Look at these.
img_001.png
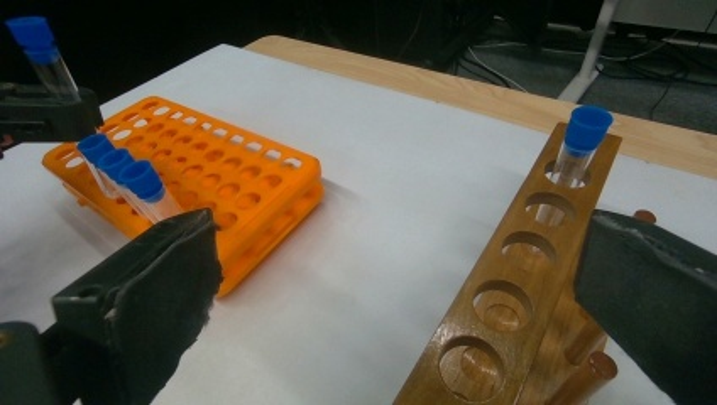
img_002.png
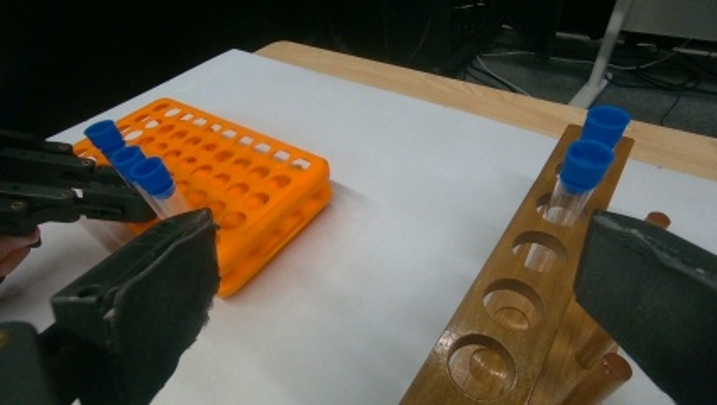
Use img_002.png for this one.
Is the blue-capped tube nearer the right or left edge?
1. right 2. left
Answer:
2
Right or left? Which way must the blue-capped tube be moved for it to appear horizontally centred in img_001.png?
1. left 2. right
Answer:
2
